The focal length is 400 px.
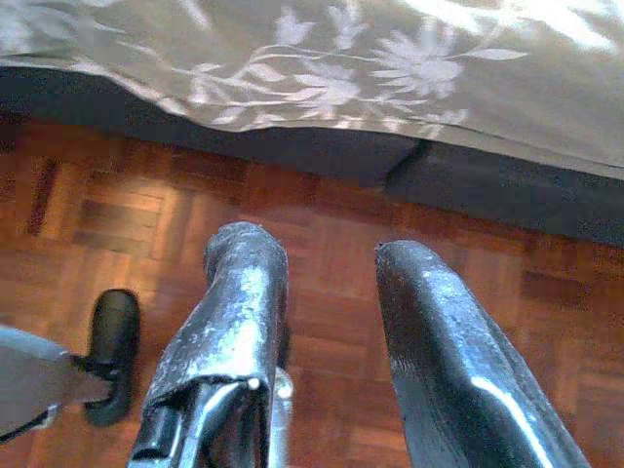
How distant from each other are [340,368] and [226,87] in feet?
1.644

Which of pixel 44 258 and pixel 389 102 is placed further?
pixel 44 258

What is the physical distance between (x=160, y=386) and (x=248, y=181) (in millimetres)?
652

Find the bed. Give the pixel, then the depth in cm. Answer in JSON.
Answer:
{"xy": [409, 89], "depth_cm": 39.1}

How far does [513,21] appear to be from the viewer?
0.313m

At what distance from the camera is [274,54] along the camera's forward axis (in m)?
0.362

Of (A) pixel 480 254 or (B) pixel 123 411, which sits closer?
(B) pixel 123 411

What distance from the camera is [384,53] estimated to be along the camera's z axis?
0.351m

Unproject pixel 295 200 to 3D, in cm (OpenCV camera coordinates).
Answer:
(-2.2, -5.4, 70.0)

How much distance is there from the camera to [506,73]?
35.3cm

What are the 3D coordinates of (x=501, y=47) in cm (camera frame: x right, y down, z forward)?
(16.8, -15.8, 33.1)

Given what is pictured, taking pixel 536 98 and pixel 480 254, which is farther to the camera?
pixel 480 254

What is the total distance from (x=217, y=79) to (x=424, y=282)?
37.2 cm

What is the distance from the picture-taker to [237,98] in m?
0.414

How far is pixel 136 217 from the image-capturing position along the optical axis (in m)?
0.670

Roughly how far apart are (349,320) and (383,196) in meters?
0.234

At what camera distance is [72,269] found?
65.1 centimetres

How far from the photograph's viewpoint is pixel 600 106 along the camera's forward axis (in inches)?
14.69
